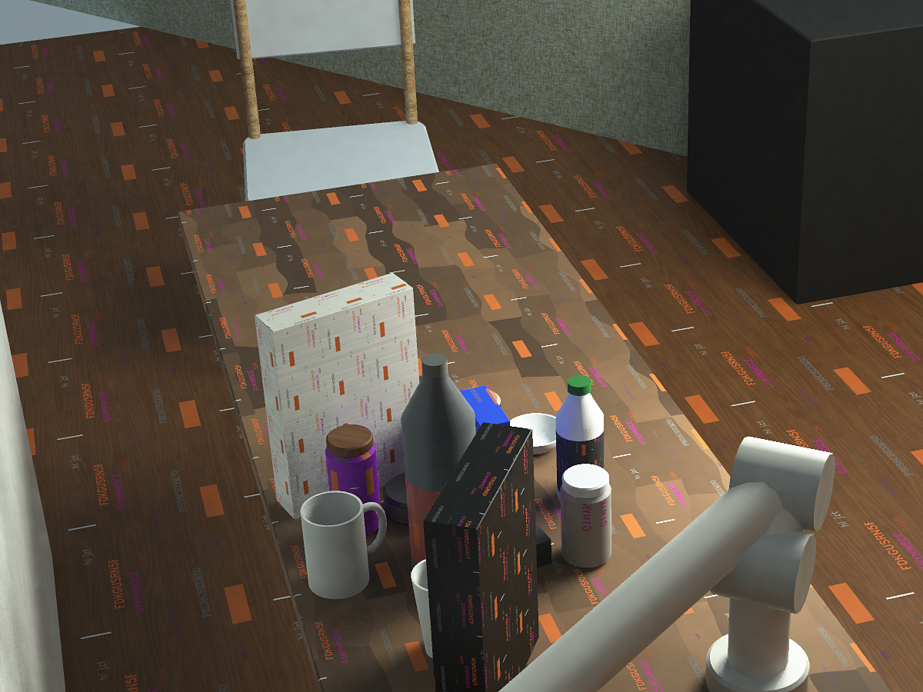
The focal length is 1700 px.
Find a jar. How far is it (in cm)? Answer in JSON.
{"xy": [586, 516], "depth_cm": 208.6}
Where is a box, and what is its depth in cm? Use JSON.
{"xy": [484, 564], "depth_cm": 175.6}
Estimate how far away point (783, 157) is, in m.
4.108
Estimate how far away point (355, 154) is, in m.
3.964
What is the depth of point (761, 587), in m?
1.808
